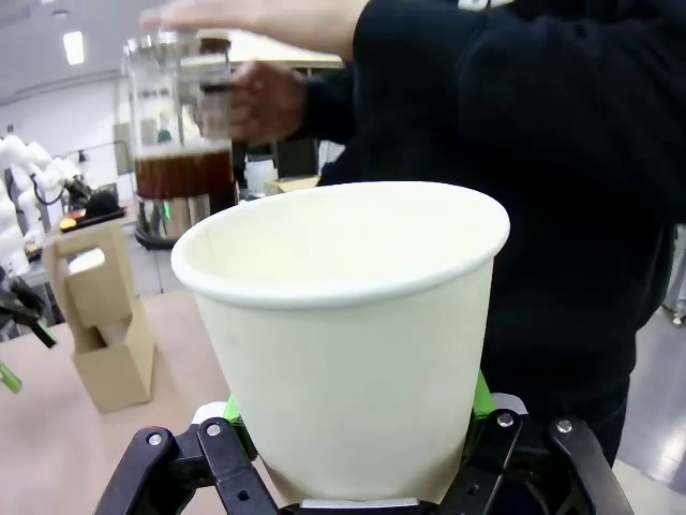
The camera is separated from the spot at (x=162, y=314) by 70.9 cm.
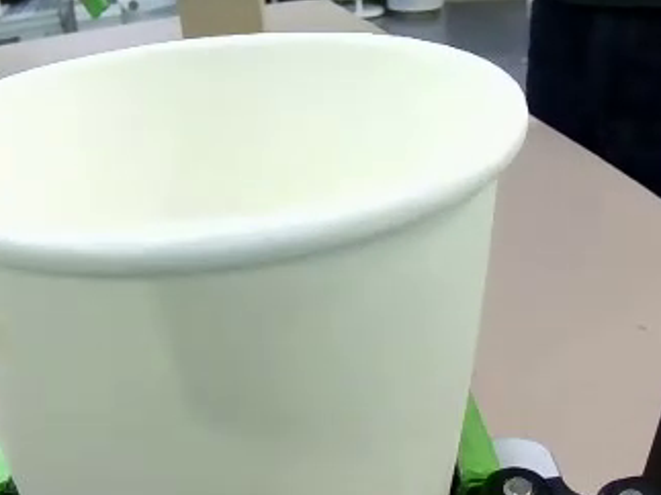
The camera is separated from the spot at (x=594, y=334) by 32.0 cm.
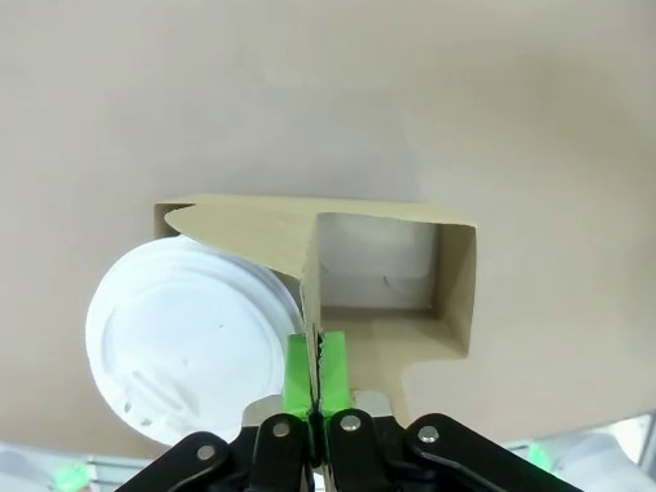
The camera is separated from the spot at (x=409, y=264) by 37.0 cm.
